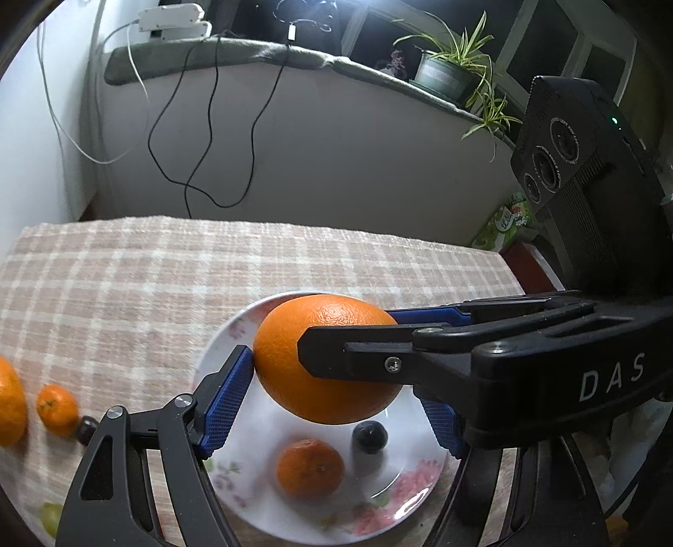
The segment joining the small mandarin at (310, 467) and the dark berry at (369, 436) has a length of two inches.
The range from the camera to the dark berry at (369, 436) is six inches.
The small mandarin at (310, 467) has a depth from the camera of four inches.
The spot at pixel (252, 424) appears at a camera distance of six inches.
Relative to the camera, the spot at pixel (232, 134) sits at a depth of sixteen inches.
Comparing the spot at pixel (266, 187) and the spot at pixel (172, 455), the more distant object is the spot at pixel (266, 187).
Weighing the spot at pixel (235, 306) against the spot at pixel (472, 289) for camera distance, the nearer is the spot at pixel (235, 306).
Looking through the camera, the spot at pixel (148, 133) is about thirteen inches away.
